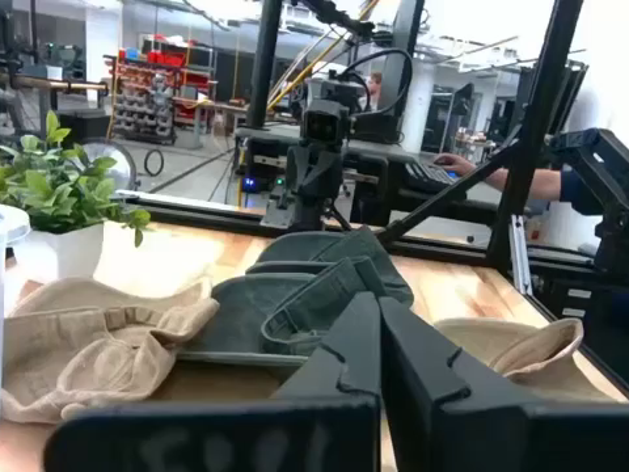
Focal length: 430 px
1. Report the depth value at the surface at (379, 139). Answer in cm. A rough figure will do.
106cm
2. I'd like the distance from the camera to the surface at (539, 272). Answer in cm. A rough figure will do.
73cm
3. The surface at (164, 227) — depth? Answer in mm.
638mm
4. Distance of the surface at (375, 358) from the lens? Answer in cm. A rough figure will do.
7cm
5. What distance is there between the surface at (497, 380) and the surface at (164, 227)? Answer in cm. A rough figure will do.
63cm
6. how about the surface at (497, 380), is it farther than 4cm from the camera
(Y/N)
Y
